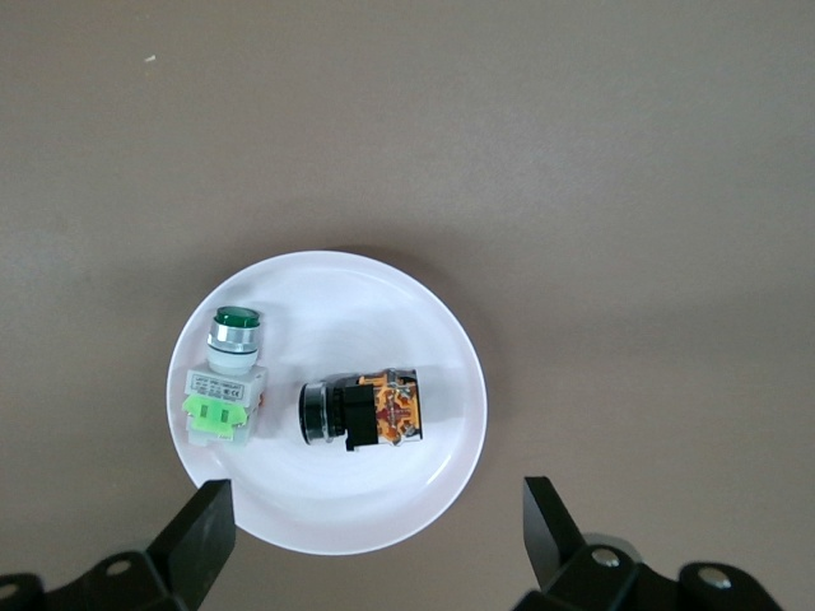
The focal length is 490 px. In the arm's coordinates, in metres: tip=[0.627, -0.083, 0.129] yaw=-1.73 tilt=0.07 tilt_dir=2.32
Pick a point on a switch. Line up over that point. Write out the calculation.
Switch: pixel (367, 414)
Going straight down, the gripper lands at: (397, 378)
Offset right in the picture: about -0.016 m
Offset up in the picture: about -0.018 m
Picture right, in the arm's axes = (cos(yaw), sin(yaw)) = (cos(-1.73), sin(-1.73)) = (-0.159, -0.987)
Picture up, in the arm's axes = (-sin(yaw), cos(yaw)) = (0.987, -0.159)
Move = offset right * picture right + offset up * picture up = -0.016 * (-0.159, -0.987) + (-0.018) * (0.987, -0.159) = (-0.015, 0.019) m
Goal = tip + move = (0.627, -0.083) + (-0.015, 0.019) = (0.612, -0.064) m
Distance to move = sqrt((-0.015)^2 + 0.019^2) = 0.024 m
Lined up to begin with (within 0.02 m)? 0.024 >= 0.02, so no
